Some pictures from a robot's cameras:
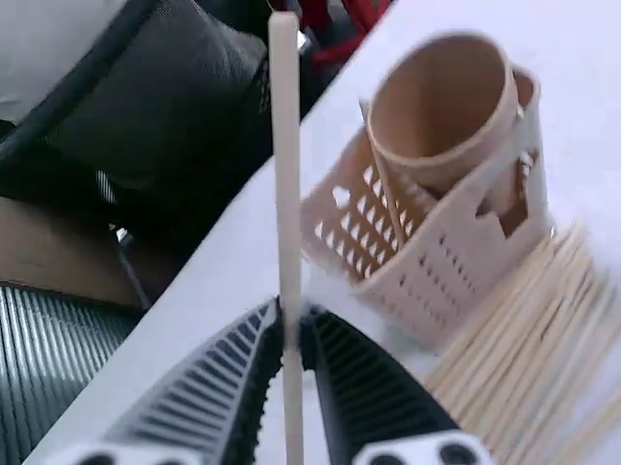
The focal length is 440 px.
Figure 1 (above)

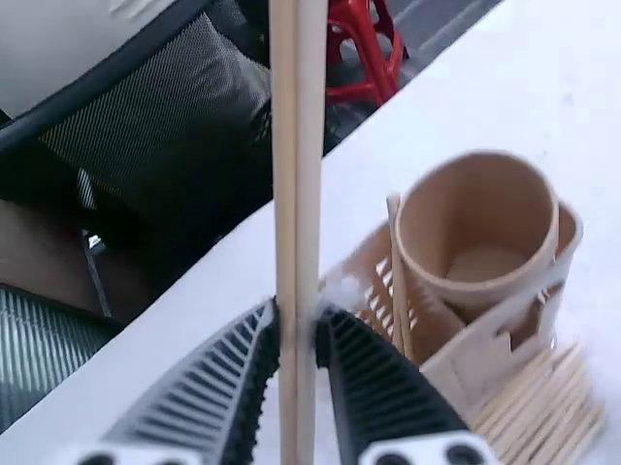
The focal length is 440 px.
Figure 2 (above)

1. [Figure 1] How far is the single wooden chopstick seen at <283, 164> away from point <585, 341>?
~27.8 centimetres
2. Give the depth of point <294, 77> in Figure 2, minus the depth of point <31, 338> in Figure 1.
-83.9 centimetres
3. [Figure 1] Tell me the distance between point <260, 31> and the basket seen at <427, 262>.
~60.5 centimetres
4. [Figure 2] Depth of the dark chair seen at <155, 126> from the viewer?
~60.8 centimetres
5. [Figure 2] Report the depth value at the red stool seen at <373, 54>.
~132.7 centimetres
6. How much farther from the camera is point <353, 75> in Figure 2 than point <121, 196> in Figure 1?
80.9 centimetres
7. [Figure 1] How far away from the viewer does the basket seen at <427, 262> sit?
~24.8 centimetres
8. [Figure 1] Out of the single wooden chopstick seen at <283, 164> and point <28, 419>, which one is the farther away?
point <28, 419>
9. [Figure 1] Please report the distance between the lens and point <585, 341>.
~29.2 centimetres
